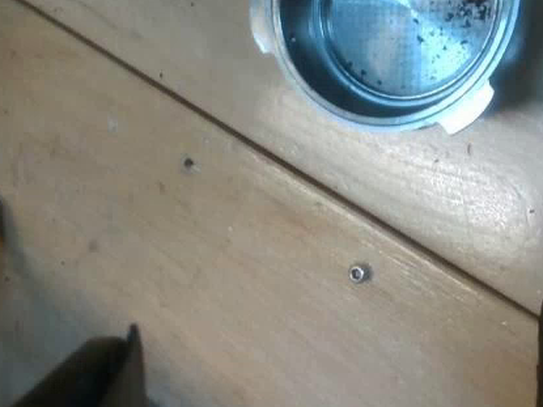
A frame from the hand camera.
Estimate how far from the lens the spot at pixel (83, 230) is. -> Approximately 28.6 cm
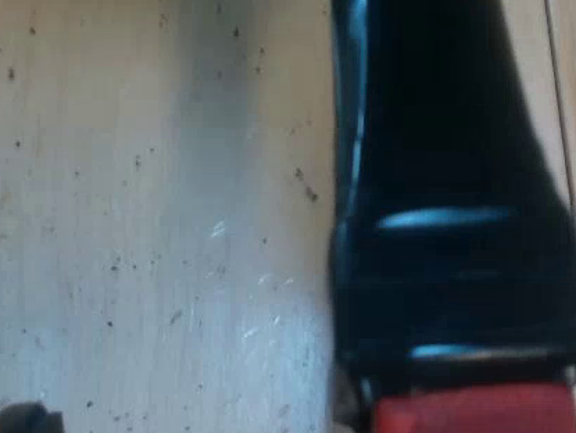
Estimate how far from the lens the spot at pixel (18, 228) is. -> Approximately 26.6 cm
